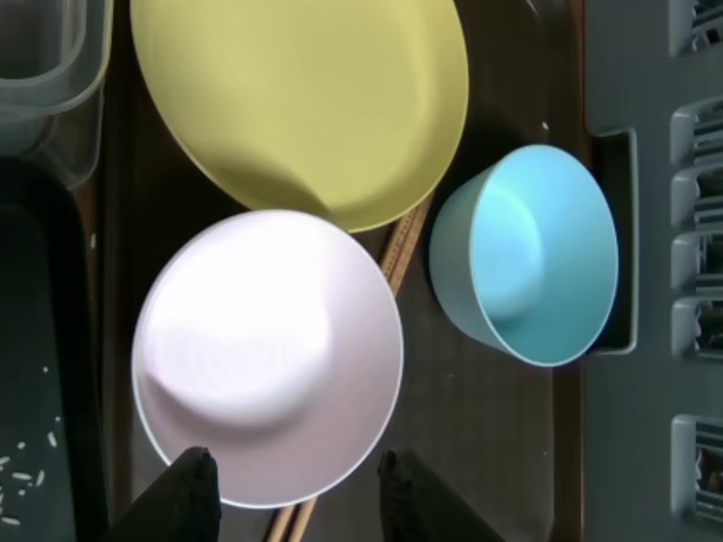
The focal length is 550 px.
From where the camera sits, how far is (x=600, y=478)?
0.382 meters

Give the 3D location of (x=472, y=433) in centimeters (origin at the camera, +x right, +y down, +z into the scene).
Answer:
(6.5, 9.8, 33.8)

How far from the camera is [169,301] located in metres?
0.216

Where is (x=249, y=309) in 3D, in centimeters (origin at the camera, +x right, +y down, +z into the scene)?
(-5.4, 1.8, 25.6)

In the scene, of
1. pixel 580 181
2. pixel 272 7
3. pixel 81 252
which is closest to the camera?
pixel 81 252

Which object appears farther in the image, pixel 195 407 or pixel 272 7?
pixel 272 7

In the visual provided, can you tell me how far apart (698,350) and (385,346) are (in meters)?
0.208

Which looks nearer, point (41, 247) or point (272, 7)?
point (41, 247)

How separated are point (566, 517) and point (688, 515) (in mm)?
68

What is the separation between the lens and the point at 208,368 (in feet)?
0.801

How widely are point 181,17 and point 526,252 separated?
9.56 inches

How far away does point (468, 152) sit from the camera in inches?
13.71

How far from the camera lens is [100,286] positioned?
0.223 m

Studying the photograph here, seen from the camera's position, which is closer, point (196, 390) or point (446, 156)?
point (196, 390)

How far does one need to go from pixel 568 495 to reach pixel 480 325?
0.542 ft

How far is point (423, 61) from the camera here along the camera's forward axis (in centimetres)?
31.9

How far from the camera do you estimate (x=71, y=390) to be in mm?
213

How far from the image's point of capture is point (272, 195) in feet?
0.877

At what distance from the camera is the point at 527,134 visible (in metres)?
0.379

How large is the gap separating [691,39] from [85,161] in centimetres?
35.9

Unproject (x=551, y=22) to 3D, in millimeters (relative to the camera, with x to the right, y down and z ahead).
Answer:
(128, -169, 392)

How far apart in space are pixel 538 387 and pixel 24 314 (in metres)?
0.305

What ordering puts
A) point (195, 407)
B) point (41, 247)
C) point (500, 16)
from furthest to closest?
point (500, 16) → point (195, 407) → point (41, 247)
